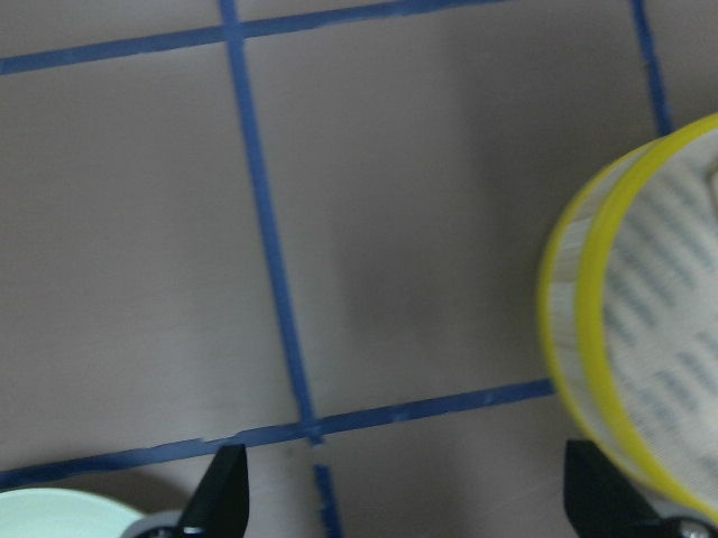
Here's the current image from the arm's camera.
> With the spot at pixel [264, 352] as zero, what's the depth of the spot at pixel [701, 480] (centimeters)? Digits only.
-8.6
